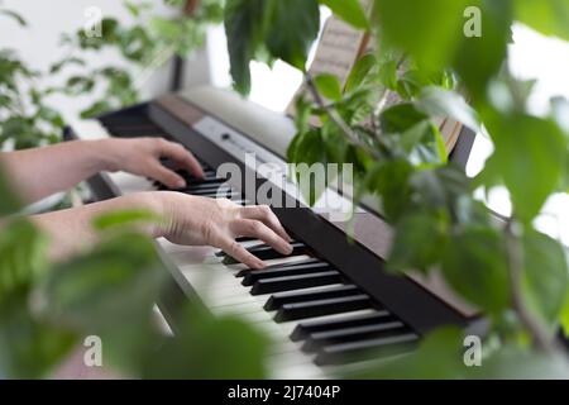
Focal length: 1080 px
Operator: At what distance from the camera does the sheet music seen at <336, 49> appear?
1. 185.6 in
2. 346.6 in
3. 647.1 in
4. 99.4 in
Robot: 4
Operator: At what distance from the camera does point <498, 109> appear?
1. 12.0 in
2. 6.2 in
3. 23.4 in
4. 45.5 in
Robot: 4
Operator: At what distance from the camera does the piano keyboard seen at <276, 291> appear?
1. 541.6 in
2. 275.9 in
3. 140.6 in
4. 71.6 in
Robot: 4
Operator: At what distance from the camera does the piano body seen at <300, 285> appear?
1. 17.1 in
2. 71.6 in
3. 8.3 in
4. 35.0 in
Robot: 2
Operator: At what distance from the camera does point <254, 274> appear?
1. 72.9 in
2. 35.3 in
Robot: 1
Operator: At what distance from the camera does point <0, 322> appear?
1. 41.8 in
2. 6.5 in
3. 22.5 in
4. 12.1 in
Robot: 1
